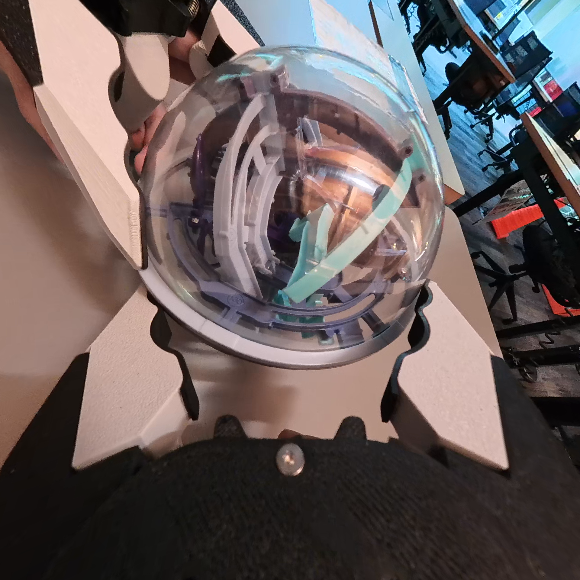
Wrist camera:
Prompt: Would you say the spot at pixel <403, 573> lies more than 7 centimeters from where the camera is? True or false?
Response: False

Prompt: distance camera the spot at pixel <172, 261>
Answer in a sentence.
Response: The spot at pixel <172, 261> lies at roughly 9.9 centimeters from the camera.

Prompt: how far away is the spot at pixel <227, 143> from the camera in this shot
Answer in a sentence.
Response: The spot at pixel <227, 143> has a depth from the camera of 9.4 centimeters.

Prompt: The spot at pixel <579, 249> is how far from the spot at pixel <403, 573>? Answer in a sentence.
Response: The segment joining the spot at pixel <403, 573> and the spot at pixel <579, 249> has a length of 175.6 centimeters.

